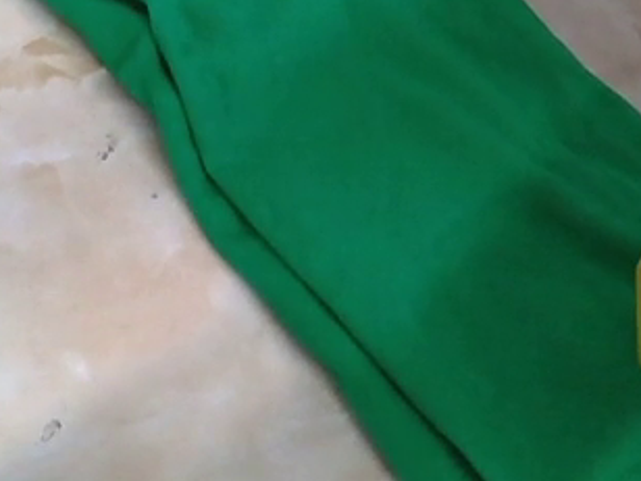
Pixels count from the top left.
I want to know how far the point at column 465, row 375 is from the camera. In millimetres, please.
233
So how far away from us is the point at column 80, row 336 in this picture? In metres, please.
0.208
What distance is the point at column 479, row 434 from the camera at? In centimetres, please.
22.6
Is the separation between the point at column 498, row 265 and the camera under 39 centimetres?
Yes.
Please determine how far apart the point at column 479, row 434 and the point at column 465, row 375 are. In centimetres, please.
1.6
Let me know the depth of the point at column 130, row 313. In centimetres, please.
21.5
